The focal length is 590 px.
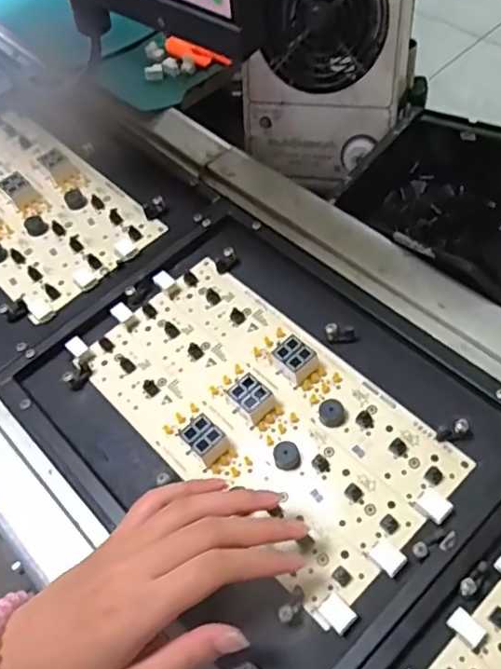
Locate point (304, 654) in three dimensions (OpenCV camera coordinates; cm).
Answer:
(2.9, 17.0, 30.2)

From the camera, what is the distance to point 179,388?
1.366 ft

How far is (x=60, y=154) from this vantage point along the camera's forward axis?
1.821 feet

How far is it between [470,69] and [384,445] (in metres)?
1.770

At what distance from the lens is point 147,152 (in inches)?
22.47

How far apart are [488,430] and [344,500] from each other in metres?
0.100

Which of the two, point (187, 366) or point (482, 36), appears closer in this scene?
point (187, 366)

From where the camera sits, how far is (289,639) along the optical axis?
0.307 m

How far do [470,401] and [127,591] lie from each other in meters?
0.232

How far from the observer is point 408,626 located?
0.973 ft

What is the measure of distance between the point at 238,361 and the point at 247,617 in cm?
17.0

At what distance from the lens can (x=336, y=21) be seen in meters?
0.504

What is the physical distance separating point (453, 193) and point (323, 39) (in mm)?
173

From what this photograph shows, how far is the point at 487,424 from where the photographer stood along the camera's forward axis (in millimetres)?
357

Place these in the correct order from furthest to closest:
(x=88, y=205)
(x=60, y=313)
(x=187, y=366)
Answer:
(x=88, y=205) > (x=60, y=313) > (x=187, y=366)

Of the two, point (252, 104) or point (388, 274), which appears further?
point (252, 104)

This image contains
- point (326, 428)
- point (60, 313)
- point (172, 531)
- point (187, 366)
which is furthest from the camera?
point (60, 313)

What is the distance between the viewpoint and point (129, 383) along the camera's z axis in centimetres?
42.4

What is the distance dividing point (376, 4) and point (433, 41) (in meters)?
1.510

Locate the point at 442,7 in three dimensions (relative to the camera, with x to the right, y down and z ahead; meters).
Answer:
(0.593, -0.991, 1.825)

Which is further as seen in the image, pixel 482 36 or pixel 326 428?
pixel 482 36

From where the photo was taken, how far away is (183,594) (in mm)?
273

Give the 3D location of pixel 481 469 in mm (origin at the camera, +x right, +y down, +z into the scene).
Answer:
(140, 82, 344)
